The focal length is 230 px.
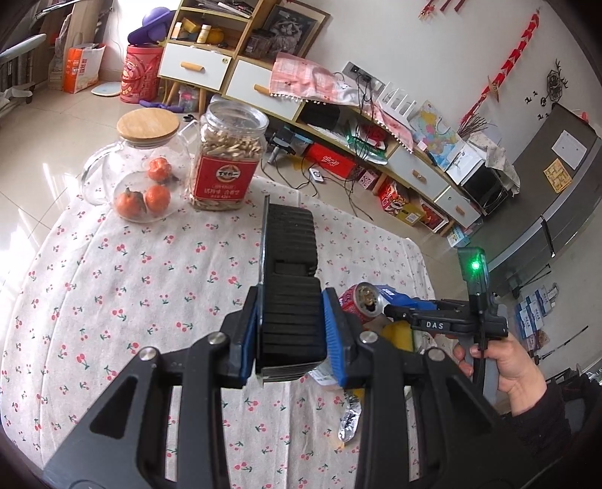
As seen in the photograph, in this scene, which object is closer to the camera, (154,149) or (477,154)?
(154,149)

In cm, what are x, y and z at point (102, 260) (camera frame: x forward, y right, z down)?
(21.4, -23.1, 2.9)

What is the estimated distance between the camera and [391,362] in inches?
2.44

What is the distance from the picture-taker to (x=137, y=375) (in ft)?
0.168

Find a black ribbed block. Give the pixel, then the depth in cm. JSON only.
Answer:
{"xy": [290, 263], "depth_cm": 13.1}

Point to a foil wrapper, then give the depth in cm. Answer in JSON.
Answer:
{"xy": [350, 418], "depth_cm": 23.1}

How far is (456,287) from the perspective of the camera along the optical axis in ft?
4.061

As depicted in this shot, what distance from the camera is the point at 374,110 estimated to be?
0.979 meters

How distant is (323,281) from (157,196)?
0.276 metres

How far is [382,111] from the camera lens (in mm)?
1005

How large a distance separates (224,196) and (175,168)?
0.298 ft

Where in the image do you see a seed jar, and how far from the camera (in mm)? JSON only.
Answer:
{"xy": [225, 162], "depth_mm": 275}

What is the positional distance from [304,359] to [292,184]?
39.13 inches

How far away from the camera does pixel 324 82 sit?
36.05 inches

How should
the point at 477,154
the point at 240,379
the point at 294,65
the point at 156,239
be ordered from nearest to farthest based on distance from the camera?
the point at 240,379
the point at 156,239
the point at 294,65
the point at 477,154

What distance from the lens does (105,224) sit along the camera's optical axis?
9.43 inches

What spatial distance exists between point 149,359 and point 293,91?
1098 mm

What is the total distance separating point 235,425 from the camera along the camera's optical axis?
17.7 centimetres

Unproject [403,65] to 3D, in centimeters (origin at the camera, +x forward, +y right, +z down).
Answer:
(93.7, 64.1, -97.7)

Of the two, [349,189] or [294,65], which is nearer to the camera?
[294,65]
